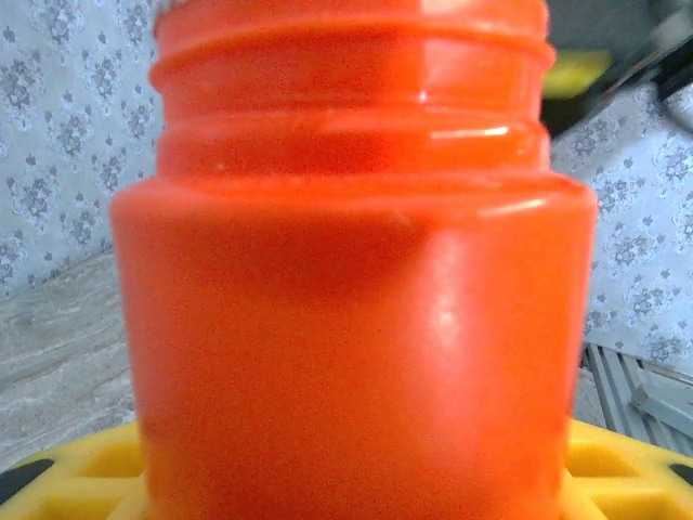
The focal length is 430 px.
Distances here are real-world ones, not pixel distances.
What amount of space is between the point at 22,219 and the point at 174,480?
0.583 m

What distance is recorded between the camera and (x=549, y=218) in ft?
0.151

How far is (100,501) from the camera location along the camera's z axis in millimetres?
54

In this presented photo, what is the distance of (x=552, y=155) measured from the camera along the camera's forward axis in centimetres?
56.8

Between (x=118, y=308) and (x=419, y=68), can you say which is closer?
(x=419, y=68)

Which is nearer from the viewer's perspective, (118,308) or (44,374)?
(44,374)

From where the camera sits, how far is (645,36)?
0.429 feet

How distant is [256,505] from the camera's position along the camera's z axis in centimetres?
4.8

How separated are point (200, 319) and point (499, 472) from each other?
39 mm

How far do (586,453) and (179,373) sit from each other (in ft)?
0.201

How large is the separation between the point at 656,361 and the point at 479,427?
0.766 m

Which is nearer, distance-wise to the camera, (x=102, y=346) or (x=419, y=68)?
(x=419, y=68)

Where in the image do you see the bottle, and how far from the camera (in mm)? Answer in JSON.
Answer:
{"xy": [347, 303], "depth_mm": 42}

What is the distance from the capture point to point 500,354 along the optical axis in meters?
0.047

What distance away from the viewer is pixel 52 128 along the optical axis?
497 mm

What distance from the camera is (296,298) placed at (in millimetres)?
42

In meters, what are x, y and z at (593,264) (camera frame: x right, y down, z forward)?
(0.352, 0.006, 0.613)

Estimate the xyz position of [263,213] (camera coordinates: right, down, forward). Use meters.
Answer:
(-0.008, -0.004, 0.041)
